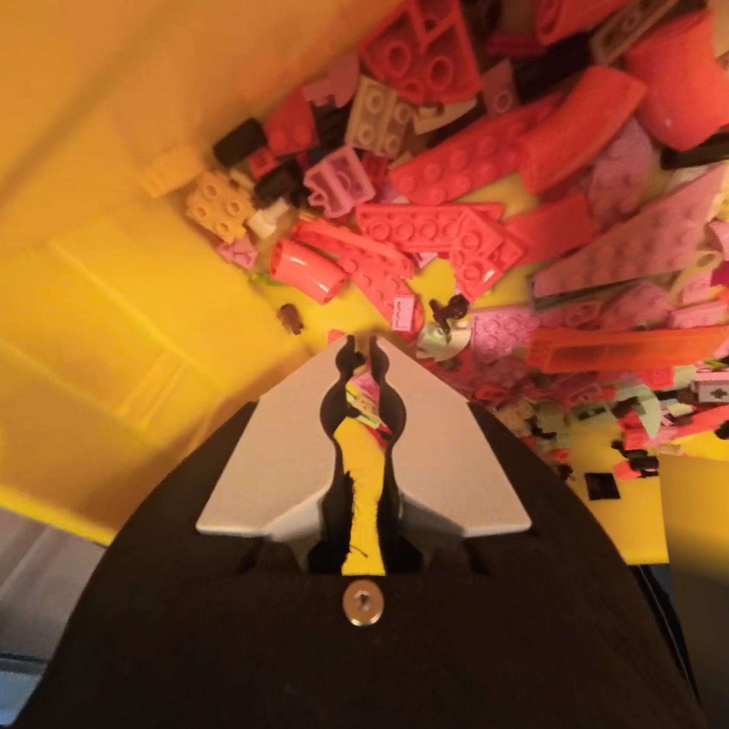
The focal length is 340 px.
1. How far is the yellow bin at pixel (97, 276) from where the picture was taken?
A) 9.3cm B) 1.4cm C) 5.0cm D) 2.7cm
A
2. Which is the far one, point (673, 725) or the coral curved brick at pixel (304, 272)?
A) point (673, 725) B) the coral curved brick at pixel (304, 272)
B
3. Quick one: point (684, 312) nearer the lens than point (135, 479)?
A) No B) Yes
A
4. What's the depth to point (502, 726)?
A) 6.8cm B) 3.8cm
B
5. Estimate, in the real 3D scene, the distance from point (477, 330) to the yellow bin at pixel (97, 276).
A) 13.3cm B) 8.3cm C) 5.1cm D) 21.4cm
A
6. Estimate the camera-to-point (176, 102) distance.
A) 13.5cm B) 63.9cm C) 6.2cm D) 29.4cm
C
